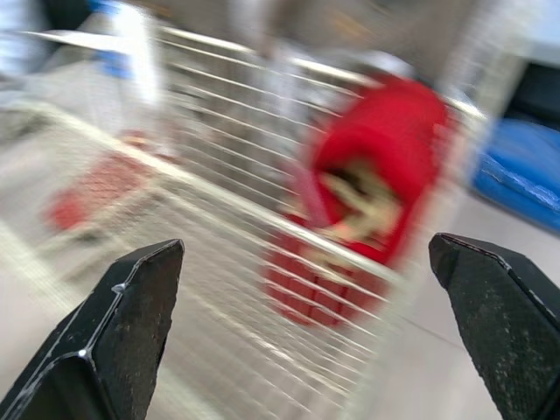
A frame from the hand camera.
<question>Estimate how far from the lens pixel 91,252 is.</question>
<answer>~31.9 centimeters.</answer>
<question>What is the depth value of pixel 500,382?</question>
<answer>~7.1 centimeters.</answer>
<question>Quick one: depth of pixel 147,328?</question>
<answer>~7.5 centimeters.</answer>
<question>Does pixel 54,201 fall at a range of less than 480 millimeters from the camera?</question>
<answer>Yes.</answer>
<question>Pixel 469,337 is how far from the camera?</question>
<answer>~8.2 centimeters.</answer>
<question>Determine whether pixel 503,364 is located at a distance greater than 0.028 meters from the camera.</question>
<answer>Yes.</answer>
